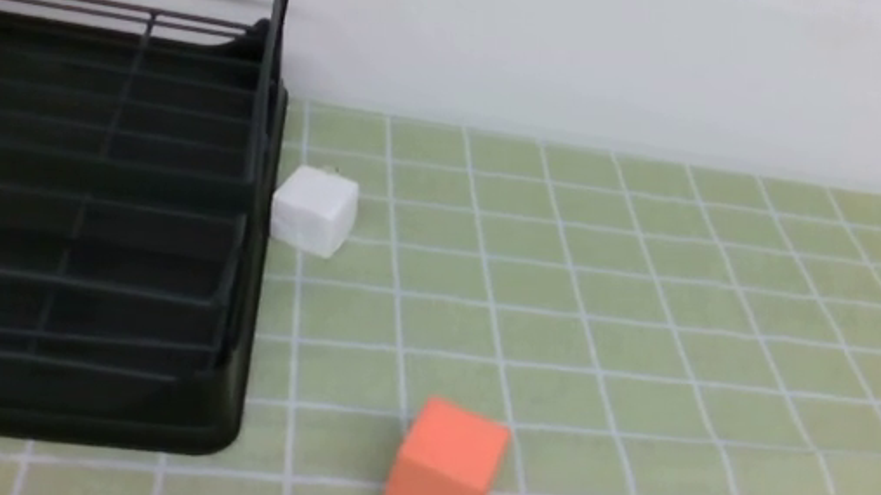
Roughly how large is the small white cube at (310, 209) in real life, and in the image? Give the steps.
Physical span ~ 4.6 cm
Edge pixels: (273, 197), (352, 223)
Apparent span = sqrt((352 - 273)**2 + (223 - 197)**2) = 83 px
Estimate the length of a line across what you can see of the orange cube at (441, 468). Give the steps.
Physical span ~ 3.8 cm
Edge pixels: (400, 451), (488, 488)
Apparent span = sqrt((488 - 400)**2 + (488 - 451)**2) = 95 px
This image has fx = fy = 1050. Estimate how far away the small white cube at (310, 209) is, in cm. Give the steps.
Distance = focal length * physical span / apparent span = 1050 * 4.6 / 83 = 58.2 cm
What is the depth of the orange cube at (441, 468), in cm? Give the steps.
Distance = focal length * physical span / apparent span = 1050 * 3.8 / 95 = 42.0 cm
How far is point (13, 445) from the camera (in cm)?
42.8
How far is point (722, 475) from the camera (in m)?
0.526
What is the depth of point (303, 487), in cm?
45.0
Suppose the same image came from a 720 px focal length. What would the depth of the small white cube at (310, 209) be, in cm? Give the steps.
Distance = focal length * physical span / apparent span = 720 * 4.6 / 83 = 39.9 cm
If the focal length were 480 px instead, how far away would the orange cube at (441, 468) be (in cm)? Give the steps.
Distance = focal length * physical span / apparent span = 480 * 3.8 / 95 = 19.2 cm
